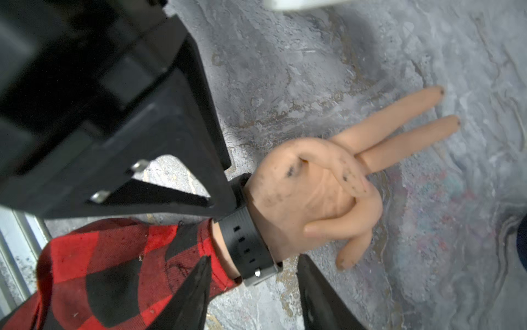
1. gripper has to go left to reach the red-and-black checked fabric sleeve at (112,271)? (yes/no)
Yes.
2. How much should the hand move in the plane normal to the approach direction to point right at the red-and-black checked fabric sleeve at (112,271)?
Shift 11 centimeters left and 4 centimeters down.
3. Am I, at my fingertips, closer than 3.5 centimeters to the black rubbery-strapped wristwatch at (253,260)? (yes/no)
Yes.
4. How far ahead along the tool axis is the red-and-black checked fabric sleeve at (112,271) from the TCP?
Still 3 centimeters.
